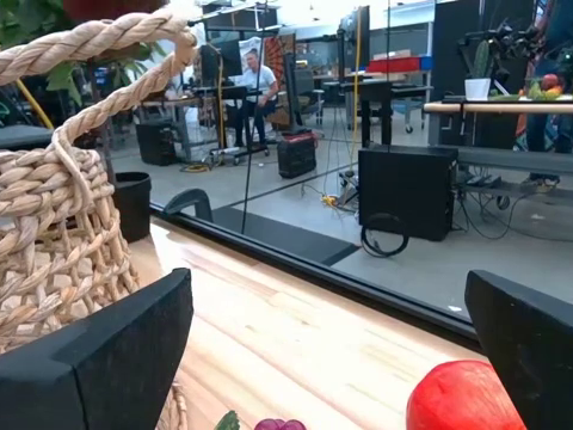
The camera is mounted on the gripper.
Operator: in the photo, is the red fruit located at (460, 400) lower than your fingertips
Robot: Yes.
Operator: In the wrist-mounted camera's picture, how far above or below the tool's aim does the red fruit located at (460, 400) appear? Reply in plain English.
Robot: In the wrist view, the vertical jog that puts the tool tip in line with the red fruit located at (460, 400) is 12.2 centimeters down.
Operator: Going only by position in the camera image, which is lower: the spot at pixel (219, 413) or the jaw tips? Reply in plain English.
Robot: In the camera image, the spot at pixel (219, 413) appears lower than the jaw tips.
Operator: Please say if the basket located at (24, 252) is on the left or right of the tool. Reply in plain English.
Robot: From the hand's current position, the basket located at (24, 252) is to the left.
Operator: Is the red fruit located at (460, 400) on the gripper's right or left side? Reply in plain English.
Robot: Relative to my fingers, the red fruit located at (460, 400) is on my right.
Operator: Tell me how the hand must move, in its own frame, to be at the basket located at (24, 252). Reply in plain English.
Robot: Using the gripper's own axes, the move from the fingertips to the basket located at (24, 252) is 15.1 centimeters left, 3.0 centimeters down and 8.0 centimeters forward.
